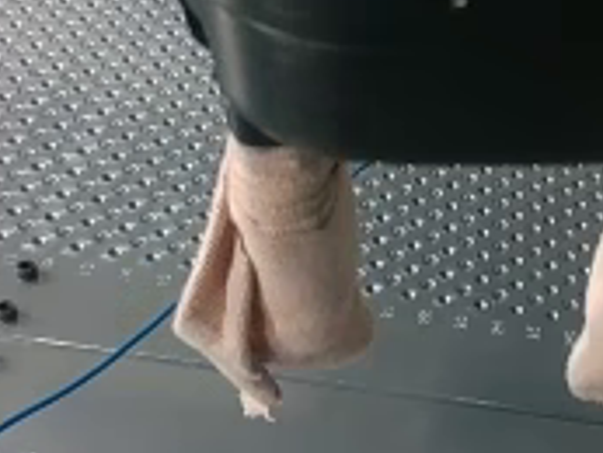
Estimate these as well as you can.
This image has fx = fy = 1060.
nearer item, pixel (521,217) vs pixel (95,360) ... pixel (95,360)
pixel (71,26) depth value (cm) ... 75
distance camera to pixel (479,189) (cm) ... 64
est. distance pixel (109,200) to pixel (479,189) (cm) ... 22
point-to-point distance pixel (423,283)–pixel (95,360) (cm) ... 18
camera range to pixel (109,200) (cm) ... 62
